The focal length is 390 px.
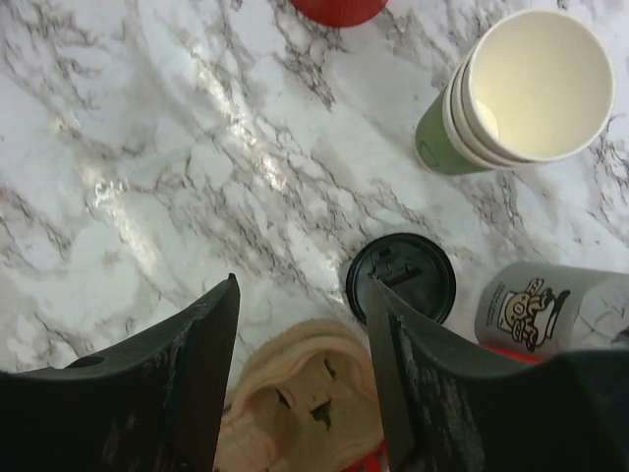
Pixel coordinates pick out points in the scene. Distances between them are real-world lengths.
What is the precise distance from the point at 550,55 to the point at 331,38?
191mm

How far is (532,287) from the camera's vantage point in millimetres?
303

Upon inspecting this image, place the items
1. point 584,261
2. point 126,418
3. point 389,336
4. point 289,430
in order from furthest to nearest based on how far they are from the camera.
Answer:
point 584,261
point 289,430
point 389,336
point 126,418

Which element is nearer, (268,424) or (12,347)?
(268,424)

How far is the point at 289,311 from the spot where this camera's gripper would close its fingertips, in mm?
208

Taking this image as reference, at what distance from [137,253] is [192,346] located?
279 millimetres

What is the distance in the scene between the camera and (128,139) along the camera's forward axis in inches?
13.31

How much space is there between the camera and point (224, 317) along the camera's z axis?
0.12m

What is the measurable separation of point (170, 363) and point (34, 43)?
0.38 m

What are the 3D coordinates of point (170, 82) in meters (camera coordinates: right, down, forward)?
(-0.131, -0.139, 0.341)

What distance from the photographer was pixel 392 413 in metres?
0.10

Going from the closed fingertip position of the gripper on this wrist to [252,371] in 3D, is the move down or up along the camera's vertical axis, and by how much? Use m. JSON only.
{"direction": "down", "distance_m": 0.078}

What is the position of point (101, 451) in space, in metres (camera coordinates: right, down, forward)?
(-0.033, 0.033, 0.059)

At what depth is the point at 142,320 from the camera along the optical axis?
1.114 ft

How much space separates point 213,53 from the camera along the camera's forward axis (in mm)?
344

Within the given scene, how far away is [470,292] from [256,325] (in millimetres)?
203

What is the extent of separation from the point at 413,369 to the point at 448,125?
0.22m

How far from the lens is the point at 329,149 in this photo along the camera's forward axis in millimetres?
353

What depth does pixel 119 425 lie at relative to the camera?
6.0 centimetres

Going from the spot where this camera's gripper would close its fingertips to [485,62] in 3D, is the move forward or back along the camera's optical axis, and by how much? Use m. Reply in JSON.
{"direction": "forward", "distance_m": 0.088}

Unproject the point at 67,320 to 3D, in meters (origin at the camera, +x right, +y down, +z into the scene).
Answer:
(-0.219, 0.072, 0.334)

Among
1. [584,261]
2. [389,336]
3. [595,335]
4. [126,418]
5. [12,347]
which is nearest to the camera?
[126,418]

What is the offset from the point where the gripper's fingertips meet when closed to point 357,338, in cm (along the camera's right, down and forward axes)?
(3.6, 5.7, 14.3)

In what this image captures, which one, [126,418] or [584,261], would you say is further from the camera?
[584,261]

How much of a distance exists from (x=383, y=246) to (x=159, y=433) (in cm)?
27.8

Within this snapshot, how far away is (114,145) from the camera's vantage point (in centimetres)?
33.7
